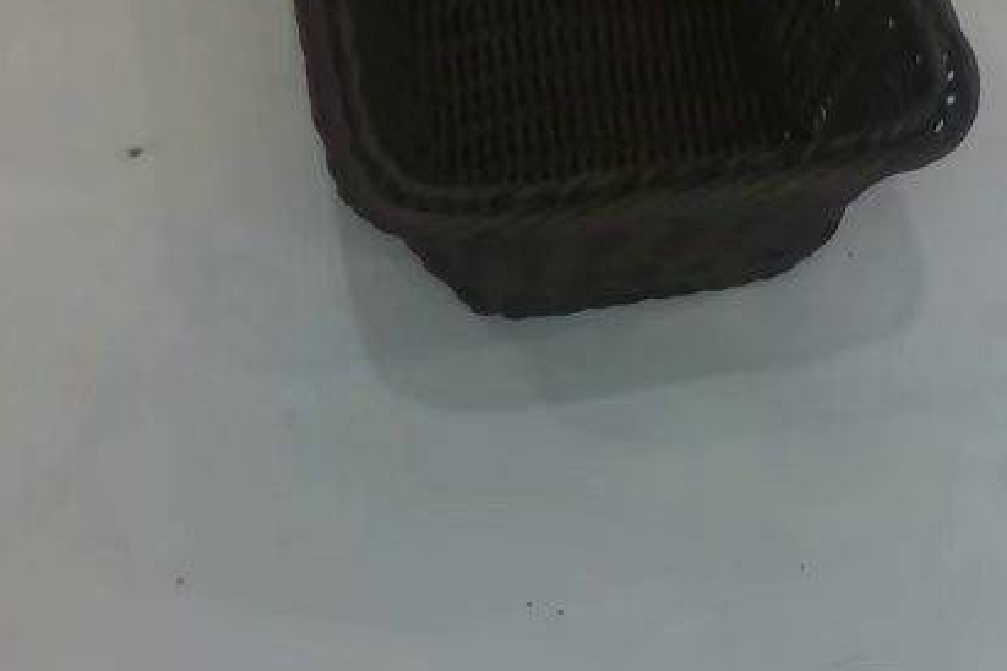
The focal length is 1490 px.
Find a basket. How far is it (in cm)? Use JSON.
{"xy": [613, 62], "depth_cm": 56.4}
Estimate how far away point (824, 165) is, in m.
0.433
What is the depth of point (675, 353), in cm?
50.5
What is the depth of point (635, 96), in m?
0.556
